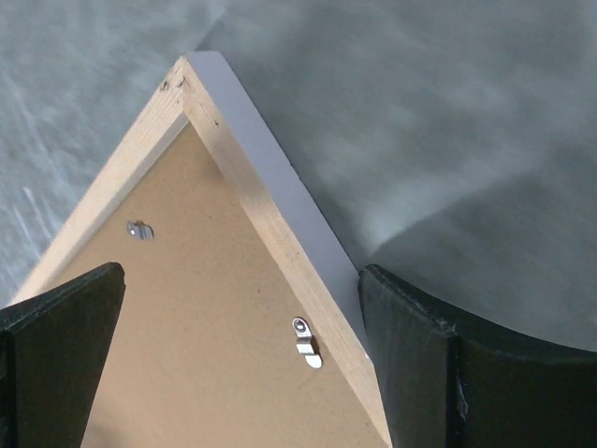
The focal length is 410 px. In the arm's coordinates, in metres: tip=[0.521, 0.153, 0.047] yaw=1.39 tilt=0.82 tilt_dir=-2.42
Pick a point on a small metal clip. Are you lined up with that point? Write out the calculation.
Small metal clip: at (305, 342)
Where the gripper would land, going straight down: (266, 257)
Gap right in the image ≈ 0.014 m
Gap up in the image ≈ -0.041 m
Image right, in the arm's axes = (cos(yaw), sin(yaw)) = (cos(1.39), sin(1.39)) = (0.180, 0.984)
Image up, in the arm's axes = (-sin(yaw), cos(yaw)) = (-0.984, 0.180)
Move = gap right · image right + gap up · image up = 0.014 · (0.180, 0.984) + (-0.041) · (-0.984, 0.180) = (0.043, 0.006) m
Goal = tip + move = (0.521, 0.153) + (0.043, 0.006) = (0.564, 0.159) m
Length of the move = √(0.043² + 0.006²) = 0.043 m
Lined up (within 0.02 m)? 0.043 ≥ 0.02, so no
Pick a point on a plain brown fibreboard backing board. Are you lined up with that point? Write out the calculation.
Plain brown fibreboard backing board: at (211, 382)
Where the gripper would land, going straight down: (266, 257)
Gap right in the image ≈ -0.046 m
Gap up in the image ≈ -0.101 m
Image right, in the arm's axes = (cos(yaw), sin(yaw)) = (cos(1.39), sin(1.39)) = (0.180, 0.984)
Image up, in the arm's axes = (-sin(yaw), cos(yaw)) = (-0.984, 0.180)
Move = gap right · image right + gap up · image up = -0.046 · (0.180, 0.984) + (-0.101) · (-0.984, 0.180) = (0.091, -0.063) m
Goal = tip + move = (0.521, 0.153) + (0.091, -0.063) = (0.612, 0.090) m
Length of the move = √(0.091² + (-0.063)²) = 0.111 m
Lined up (within 0.02 m)? 0.111 ≥ 0.02, so no
